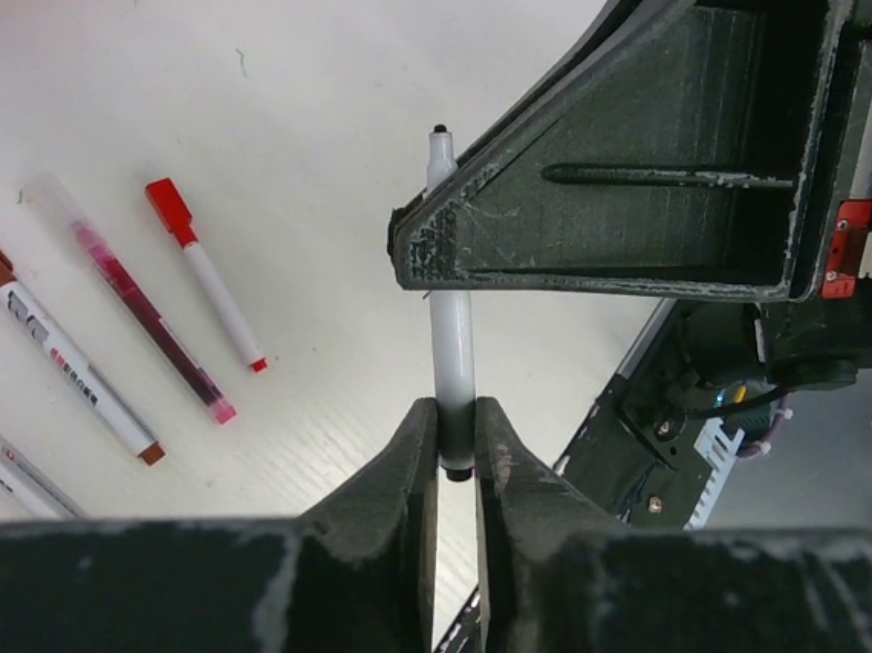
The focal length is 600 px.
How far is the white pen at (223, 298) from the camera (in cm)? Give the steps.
True size ≈ 10.5 cm
Endpoints: (155, 182), (264, 368)
Size in pixels = √((264 - 155)² + (368 - 182)²) = 216 px
Depth = focal length · true size / size in pixels = 600 · 10.5 / 216 = 29.2 cm
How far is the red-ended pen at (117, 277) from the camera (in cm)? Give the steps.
True size ≈ 14.2 cm
Endpoints: (33, 181), (235, 413)
Size in pixels = √((235 - 33)² + (413 - 181)²) = 308 px
Depth = focal length · true size / size in pixels = 600 · 14.2 / 308 = 27.7 cm
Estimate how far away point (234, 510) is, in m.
0.288
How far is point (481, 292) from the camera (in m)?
0.385
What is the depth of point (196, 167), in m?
0.313
